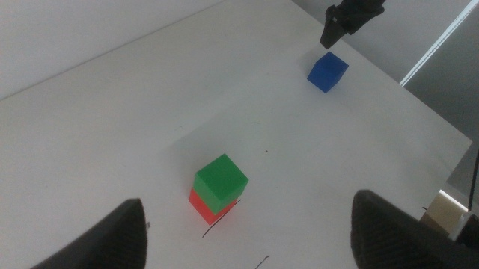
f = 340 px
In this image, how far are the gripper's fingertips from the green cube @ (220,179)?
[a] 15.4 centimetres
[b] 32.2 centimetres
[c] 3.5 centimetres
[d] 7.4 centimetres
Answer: b
